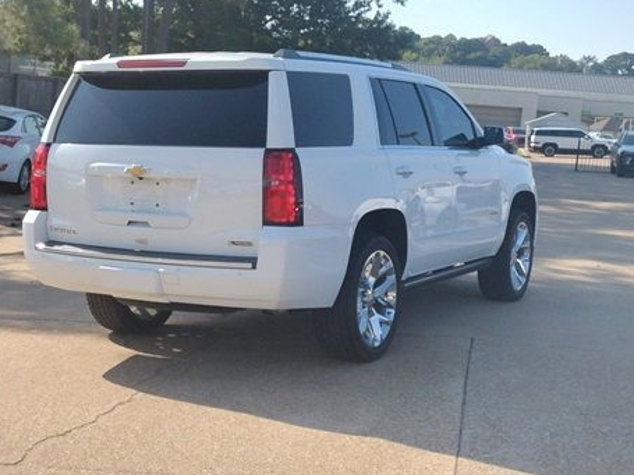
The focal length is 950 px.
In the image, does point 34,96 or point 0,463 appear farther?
point 34,96

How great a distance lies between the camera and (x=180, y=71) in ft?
19.7

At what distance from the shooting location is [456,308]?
8576 millimetres

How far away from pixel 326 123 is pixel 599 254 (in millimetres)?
7682

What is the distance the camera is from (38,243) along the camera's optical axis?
247 inches

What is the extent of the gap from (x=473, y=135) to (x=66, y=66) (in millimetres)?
22849

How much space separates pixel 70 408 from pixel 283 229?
1.61 m

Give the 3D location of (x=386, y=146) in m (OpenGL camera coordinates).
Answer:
(0.49, 0.63, -6.70)

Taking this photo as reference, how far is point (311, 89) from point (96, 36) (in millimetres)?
27005

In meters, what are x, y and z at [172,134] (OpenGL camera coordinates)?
(-0.90, 0.64, -5.92)

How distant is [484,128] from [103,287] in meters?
3.97

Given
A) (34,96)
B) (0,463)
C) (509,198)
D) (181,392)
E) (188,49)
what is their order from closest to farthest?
(0,463), (181,392), (509,198), (34,96), (188,49)

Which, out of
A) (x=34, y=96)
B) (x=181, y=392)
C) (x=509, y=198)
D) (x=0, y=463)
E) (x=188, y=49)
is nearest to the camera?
(x=0, y=463)

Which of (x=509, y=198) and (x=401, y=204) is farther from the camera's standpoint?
(x=509, y=198)

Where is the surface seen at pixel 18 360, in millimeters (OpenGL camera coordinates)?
(-2029, -834, -6457)

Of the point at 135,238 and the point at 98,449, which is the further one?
the point at 135,238

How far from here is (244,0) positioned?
26.4 metres

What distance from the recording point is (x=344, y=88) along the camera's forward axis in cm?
645

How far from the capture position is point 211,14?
32409 mm

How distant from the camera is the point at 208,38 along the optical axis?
3280 cm

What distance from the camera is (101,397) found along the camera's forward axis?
570 cm

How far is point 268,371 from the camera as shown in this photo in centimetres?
635

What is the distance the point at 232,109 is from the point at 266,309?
1246mm
